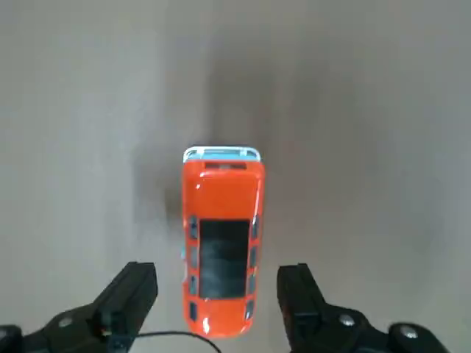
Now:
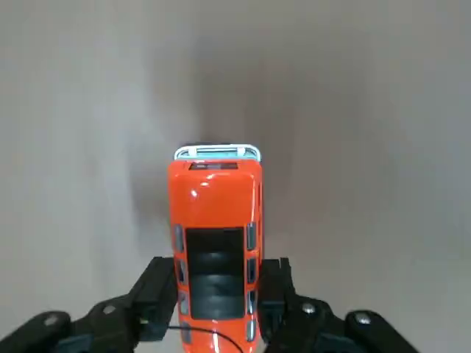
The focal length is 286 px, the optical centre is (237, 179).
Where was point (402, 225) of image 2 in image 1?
[371, 275]
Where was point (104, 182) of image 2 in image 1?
[120, 229]
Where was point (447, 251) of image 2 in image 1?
[409, 298]
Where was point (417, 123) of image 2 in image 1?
[388, 193]
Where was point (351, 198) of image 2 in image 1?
[329, 251]
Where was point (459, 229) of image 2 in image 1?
[419, 280]
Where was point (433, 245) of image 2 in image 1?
[397, 293]
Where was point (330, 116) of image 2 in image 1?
[315, 185]
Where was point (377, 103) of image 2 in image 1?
[356, 175]
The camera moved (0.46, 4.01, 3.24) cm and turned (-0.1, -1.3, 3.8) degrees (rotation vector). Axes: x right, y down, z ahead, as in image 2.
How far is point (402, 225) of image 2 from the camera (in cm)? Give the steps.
Match in image 1: (371, 275)
Lens distortion: small
With the camera's turn undone = (371, 275) rotated by (0.1, 1.3, -3.8) degrees = (385, 266)
Shift in y = 266 - 225 = 41 px
Pixels from centre = 266 - 179 = 87 px
Depth = (focal length * move down - pixels from centre * move ahead) / shift = (286 * 4.01 - 87 * 3.24) / 41 = (1146.86 - 281.88) / 41 = 864.98 / 41 = 21.1 cm
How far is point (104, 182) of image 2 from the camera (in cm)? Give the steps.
Match in image 1: (120, 229)
Lens distortion: small
With the camera's turn undone = (120, 229) rotated by (0.1, 1.3, -3.8) degrees = (131, 235)
Shift in y = 235 - 182 = 53 px
Pixels from centre = 235 - 179 = 56 px
Depth = (focal length * move down - pixels from centre * move ahead) / shift = (286 * 4.01 - 56 * 3.24) / 53 = (1146.86 - 181.44) / 53 = 965.42 / 53 = 18.2 cm
